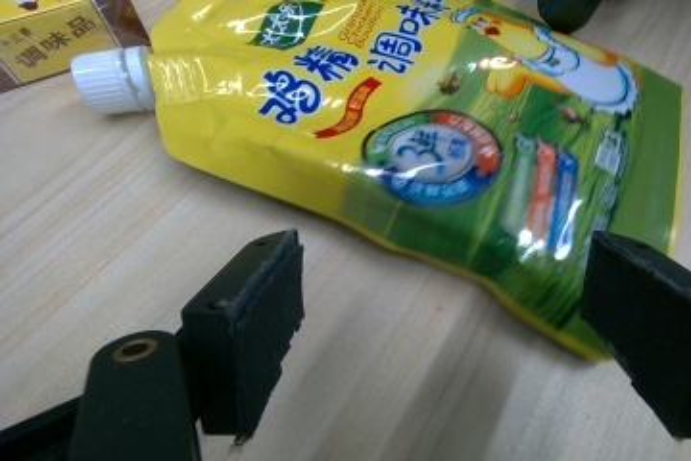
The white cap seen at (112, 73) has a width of 0.9 in.
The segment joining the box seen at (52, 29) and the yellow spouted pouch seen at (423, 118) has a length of 5.2 in.
